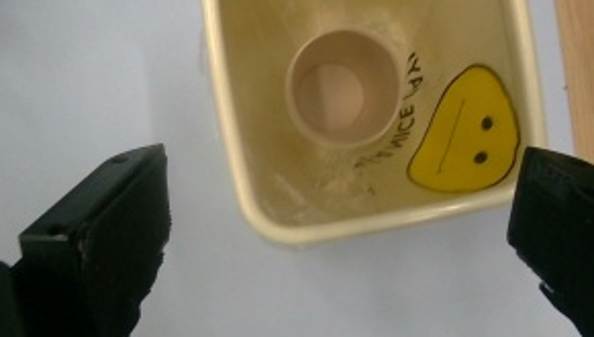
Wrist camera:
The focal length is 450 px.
<question>Looking at this photo, what's the depth of the bin near column 515, row 60? No need to be exact.</question>
<answer>Roughly 227 mm</answer>
<question>i need the depth for the small brown cup near column 343, row 90
No need to be exact.</question>
<answer>Roughly 355 mm</answer>
<question>Please report the distance between the lens and the yellow face sticker near column 466, row 137. No need to be exact.</question>
<answer>Roughly 267 mm</answer>
